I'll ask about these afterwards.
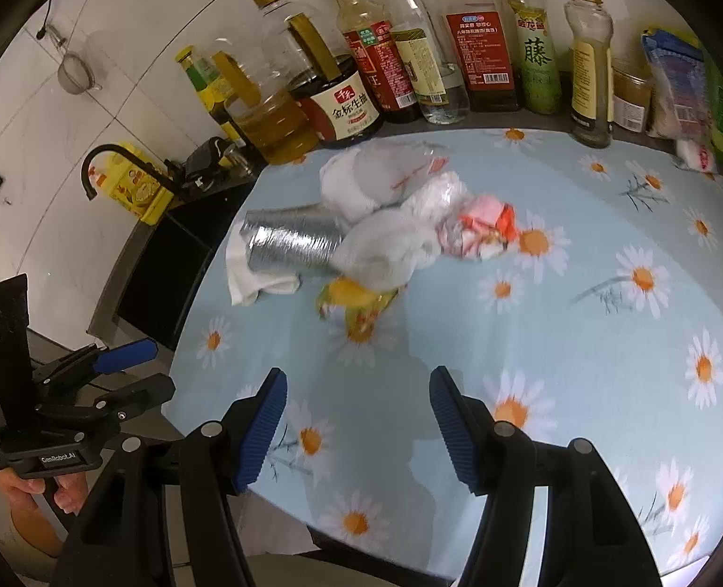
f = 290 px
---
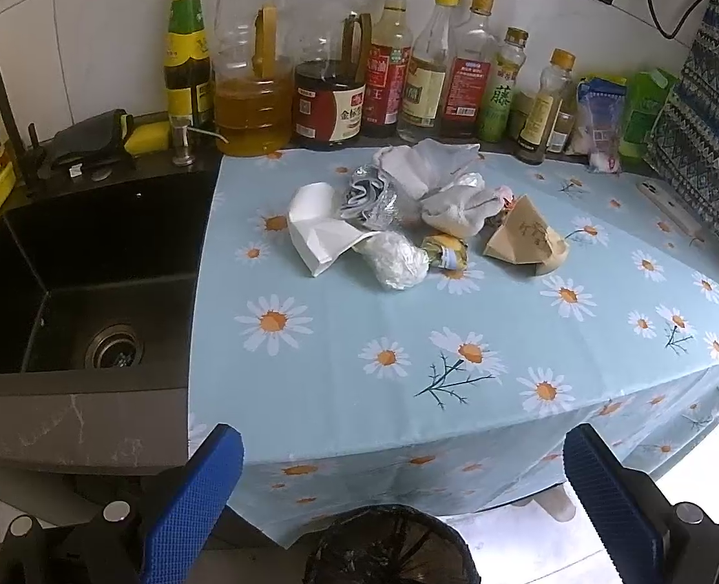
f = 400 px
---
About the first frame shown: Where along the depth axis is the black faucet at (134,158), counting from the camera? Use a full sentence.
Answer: The camera sees the black faucet at (134,158) at a depth of 455 mm.
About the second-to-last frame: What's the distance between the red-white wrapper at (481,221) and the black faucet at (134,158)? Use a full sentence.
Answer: The distance of the red-white wrapper at (481,221) from the black faucet at (134,158) is about 713 mm.
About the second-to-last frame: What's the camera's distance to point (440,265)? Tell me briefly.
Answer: The camera depth at point (440,265) is 227 mm.
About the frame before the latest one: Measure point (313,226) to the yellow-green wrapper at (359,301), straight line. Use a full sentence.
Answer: The 3D distance between point (313,226) and the yellow-green wrapper at (359,301) comes to 80 mm.
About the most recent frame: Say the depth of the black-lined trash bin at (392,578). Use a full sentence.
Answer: The black-lined trash bin at (392,578) has a depth from the camera of 571 mm.
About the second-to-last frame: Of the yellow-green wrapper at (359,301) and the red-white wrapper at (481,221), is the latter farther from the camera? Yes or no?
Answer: No
